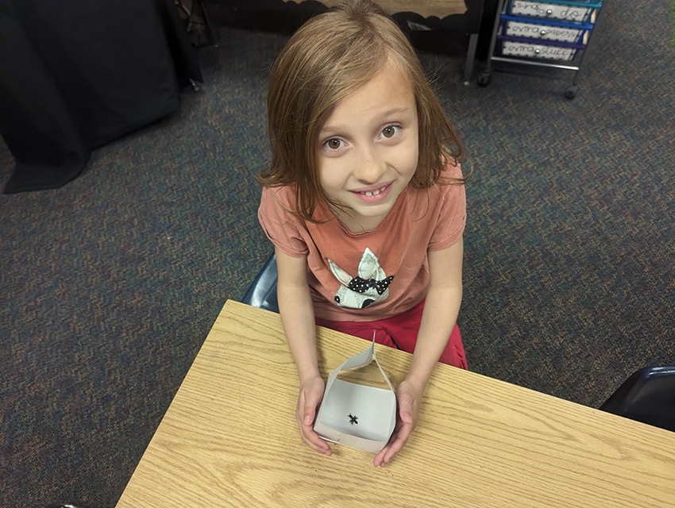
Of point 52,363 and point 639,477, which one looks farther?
point 52,363

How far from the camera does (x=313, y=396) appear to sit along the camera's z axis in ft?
2.23

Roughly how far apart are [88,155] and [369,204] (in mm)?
1691

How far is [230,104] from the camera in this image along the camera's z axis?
6.97 ft

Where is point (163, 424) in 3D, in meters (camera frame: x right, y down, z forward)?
(-0.24, 0.24, 0.69)

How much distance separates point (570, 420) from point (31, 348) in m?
1.59

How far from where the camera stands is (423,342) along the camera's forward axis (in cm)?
81

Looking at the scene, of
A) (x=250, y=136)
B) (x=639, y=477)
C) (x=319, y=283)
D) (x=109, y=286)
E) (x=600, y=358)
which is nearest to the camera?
(x=639, y=477)

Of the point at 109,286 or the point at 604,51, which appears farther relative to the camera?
the point at 604,51

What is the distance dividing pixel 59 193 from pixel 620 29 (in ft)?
7.98

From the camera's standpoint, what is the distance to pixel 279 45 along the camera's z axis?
7.55ft

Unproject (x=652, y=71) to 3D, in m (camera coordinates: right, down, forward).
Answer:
(1.28, -0.75, 2.02)

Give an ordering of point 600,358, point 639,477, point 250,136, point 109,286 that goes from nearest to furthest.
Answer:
point 639,477, point 600,358, point 109,286, point 250,136

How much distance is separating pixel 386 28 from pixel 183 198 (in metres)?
1.38

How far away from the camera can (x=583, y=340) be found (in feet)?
4.77

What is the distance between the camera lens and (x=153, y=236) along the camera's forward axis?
5.85 ft

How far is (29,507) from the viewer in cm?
133

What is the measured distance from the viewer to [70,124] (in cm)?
179

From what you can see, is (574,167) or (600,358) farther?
(574,167)

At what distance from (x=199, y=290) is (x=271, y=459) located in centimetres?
107

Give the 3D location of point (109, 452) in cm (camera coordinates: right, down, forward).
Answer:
(-64, 56, 140)

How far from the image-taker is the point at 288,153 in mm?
698

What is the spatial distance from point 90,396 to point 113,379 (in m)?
0.08
